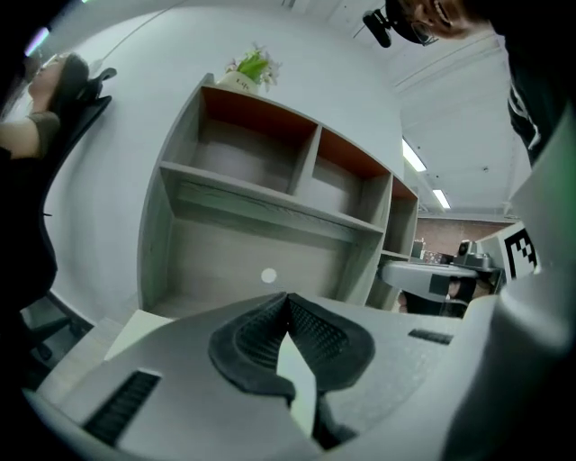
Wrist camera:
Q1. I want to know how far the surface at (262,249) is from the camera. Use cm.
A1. The surface at (262,249) sits about 39.5 centimeters away.

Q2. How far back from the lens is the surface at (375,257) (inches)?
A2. Roughly 15.6 inches from the viewpoint.

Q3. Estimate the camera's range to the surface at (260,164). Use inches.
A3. That's 14.8 inches.

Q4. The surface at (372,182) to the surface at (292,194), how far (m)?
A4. About 0.349 meters.

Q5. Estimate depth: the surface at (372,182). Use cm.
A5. Maybe 46.3 centimeters.

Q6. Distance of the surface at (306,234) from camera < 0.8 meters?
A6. Yes

